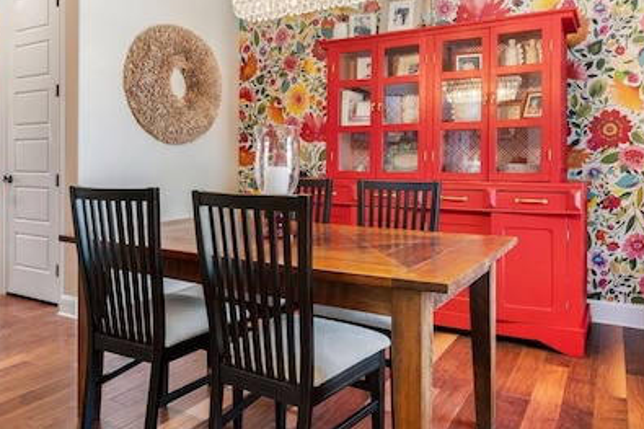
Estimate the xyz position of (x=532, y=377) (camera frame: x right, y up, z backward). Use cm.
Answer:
(101, -77, -257)

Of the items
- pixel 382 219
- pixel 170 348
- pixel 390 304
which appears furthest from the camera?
pixel 382 219

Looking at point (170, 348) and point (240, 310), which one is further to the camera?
point (170, 348)

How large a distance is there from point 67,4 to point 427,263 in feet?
10.3

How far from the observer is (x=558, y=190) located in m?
2.79

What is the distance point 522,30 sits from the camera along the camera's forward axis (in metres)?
2.93

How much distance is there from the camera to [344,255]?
5.41ft

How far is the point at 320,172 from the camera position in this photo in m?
4.24

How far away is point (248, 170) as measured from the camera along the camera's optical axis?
462 cm

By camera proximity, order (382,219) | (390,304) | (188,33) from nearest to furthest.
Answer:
(390,304), (382,219), (188,33)

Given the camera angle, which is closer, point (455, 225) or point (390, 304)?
point (390, 304)

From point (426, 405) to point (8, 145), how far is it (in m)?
3.85

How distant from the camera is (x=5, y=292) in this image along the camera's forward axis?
413 cm

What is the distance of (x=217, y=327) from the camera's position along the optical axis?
5.12 feet

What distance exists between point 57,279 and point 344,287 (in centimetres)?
300

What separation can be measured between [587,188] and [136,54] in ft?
10.2

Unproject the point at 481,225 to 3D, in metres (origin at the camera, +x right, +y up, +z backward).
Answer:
(0.95, -0.06, -3.06)

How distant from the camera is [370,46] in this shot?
3.44m

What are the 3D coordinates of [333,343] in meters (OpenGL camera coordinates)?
(0.04, -0.38, -1.61)

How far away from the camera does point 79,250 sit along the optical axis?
1853 millimetres

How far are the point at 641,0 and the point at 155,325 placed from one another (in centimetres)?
326

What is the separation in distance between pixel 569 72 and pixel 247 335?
281 cm

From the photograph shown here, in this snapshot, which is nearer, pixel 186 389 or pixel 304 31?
pixel 186 389
